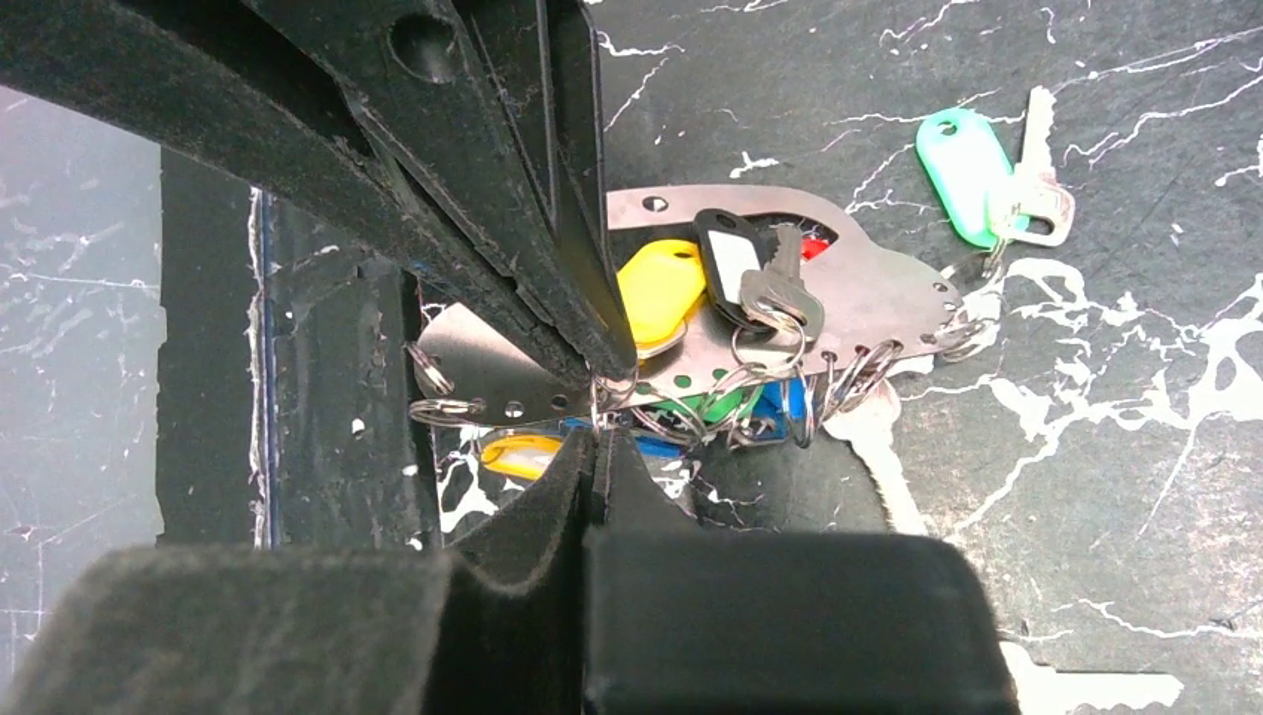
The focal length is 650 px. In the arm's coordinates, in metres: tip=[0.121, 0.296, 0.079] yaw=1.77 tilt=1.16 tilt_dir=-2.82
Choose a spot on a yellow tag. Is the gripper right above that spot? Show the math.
Yellow tag: at (660, 276)
Spot straight below the gripper: (660, 468)
Error right in the picture ≈ 0.014 m
Error up in the picture ≈ 0.041 m
Picture right, in the arm's axes = (cos(yaw), sin(yaw)) = (cos(1.77), sin(1.77)) = (-0.198, 0.980)
Picture up, in the arm's axes = (-sin(yaw), cos(yaw)) = (-0.980, -0.198)
Move = error right * picture right + error up * picture up = 0.014 * (-0.198, 0.980) + 0.041 * (-0.980, -0.198) = (-0.043, 0.006) m
Target = tip + move = (0.121, 0.296) + (-0.043, 0.006) = (0.078, 0.302) m
Distance to move = sqrt((-0.043)^2 + 0.006^2) = 0.043 m
Lined up (within 0.02 m)? 0.043 >= 0.02, so no
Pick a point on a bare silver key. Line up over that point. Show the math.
Bare silver key: at (1032, 197)
Spot straight below the gripper: (660, 468)
Error right in the picture ≈ 0.118 m
Error up in the picture ≈ 0.076 m
Picture right, in the arm's axes = (cos(yaw), sin(yaw)) = (cos(1.77), sin(1.77)) = (-0.198, 0.980)
Picture up, in the arm's axes = (-sin(yaw), cos(yaw)) = (-0.980, -0.198)
Move = error right * picture right + error up * picture up = 0.118 * (-0.198, 0.980) + 0.076 * (-0.980, -0.198) = (-0.098, 0.101) m
Target = tip + move = (0.121, 0.296) + (-0.098, 0.101) = (0.023, 0.397) m
Distance to move = sqrt((-0.098)^2 + 0.101^2) = 0.141 m
Lined up already (within 0.02 m)? 0.141 >= 0.02, so no
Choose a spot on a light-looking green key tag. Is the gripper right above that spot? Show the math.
Light-looking green key tag: at (958, 145)
Spot straight below the gripper: (660, 468)
Error right in the picture ≈ 0.100 m
Error up in the picture ≈ 0.096 m
Picture right, in the arm's axes = (cos(yaw), sin(yaw)) = (cos(1.77), sin(1.77)) = (-0.198, 0.980)
Picture up, in the arm's axes = (-sin(yaw), cos(yaw)) = (-0.980, -0.198)
Move = error right * picture right + error up * picture up = 0.100 * (-0.198, 0.980) + 0.096 * (-0.980, -0.198) = (-0.114, 0.079) m
Target = tip + move = (0.121, 0.296) + (-0.114, 0.079) = (0.007, 0.375) m
Distance to move = sqrt((-0.114)^2 + 0.079^2) = 0.139 m
Lined up (within 0.02 m)? 0.139 >= 0.02, so no
